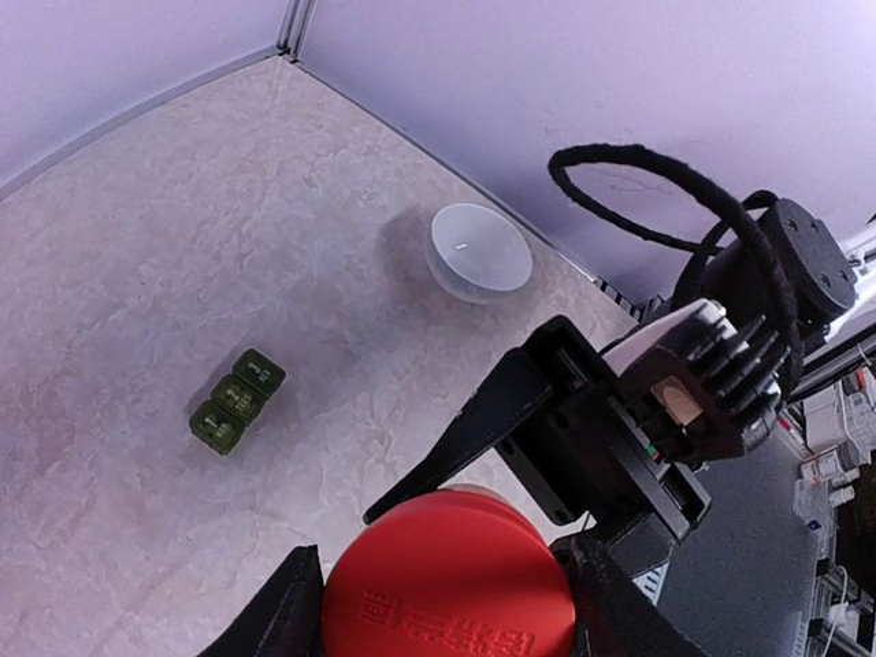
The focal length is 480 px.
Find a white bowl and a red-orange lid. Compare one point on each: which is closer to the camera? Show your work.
White bowl: at (479, 256), depth ≈ 53.0 cm
Red-orange lid: at (452, 575), depth ≈ 8.2 cm
Depths: 8.2 < 53.0
Answer: red-orange lid
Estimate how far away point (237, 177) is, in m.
0.500
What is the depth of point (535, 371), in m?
0.166
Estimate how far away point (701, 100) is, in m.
0.494
